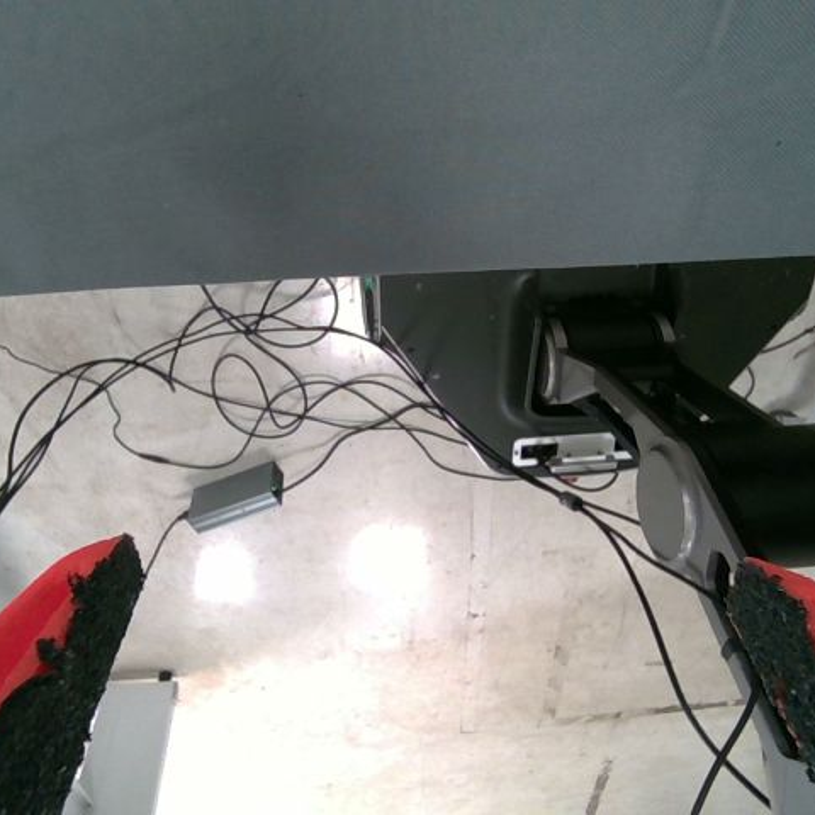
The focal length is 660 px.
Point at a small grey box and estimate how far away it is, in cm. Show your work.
Location: (253, 491)
Opposite edges: (188, 513), (283, 479)
Apparent span = √((283 − 188)² + (513 − 479)²) = 101 px
Actual span ≈ 21.9 cm
Depth = focal length × actual span / apparent span = 660 × 21.9 / 101 = 143.1 cm
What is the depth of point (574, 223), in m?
0.230
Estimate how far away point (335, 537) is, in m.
1.616
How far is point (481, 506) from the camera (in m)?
1.582
